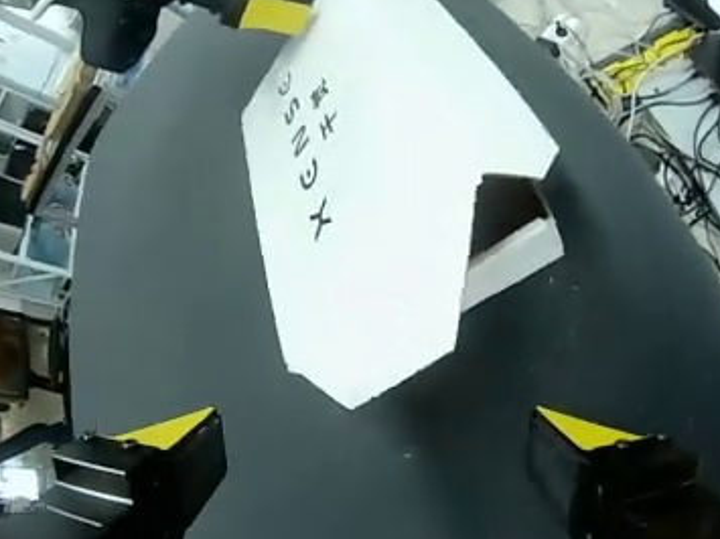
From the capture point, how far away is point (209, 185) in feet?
1.287

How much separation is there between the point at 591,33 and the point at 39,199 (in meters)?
2.054

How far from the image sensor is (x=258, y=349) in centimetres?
29.4

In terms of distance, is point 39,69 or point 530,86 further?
point 39,69

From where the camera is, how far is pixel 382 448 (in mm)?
219

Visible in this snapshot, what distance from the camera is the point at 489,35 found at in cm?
23.9

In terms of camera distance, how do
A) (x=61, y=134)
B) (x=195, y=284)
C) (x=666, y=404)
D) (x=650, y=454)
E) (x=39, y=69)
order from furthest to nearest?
(x=39, y=69) > (x=61, y=134) > (x=195, y=284) > (x=666, y=404) > (x=650, y=454)

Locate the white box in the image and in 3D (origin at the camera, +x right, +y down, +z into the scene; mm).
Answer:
(384, 197), at (9, -27, 159)

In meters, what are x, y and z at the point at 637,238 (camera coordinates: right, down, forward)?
(0.127, -0.015, 0.166)

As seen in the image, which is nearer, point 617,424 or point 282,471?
point 617,424

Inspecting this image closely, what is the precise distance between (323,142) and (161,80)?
558mm

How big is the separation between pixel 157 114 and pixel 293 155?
1.478 ft

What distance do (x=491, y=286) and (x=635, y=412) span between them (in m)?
0.088

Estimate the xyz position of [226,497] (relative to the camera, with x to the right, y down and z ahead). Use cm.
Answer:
(-10.3, 17.4, 28.2)

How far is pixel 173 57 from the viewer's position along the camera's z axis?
59.0 cm

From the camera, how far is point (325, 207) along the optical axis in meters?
0.192

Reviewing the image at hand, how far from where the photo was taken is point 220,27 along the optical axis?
508 millimetres

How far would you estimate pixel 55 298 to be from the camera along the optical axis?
272.1cm
